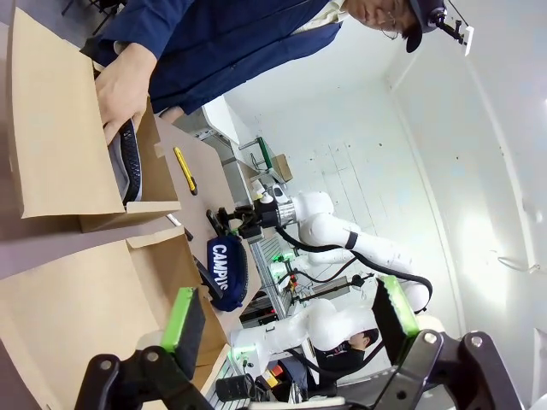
shallower of point x=524, y=82 and point x=515, y=185	Point x=524, y=82.
measured distance point x=515, y=185 to point x=524, y=82	73 cm.
sensor-to-point x=166, y=186 distance	54 cm.
camera distance point x=329, y=315 minus point x=436, y=371	89 cm.
viewer distance to point x=511, y=178	171 cm.
measured distance point x=166, y=186 to point x=487, y=398	56 cm.
